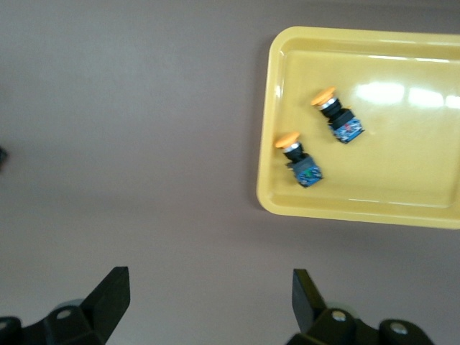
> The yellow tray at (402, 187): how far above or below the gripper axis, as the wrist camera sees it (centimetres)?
0.7 cm up
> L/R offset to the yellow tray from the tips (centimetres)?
28.1 cm to the right
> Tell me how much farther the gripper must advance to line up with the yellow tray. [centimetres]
~26.7 cm
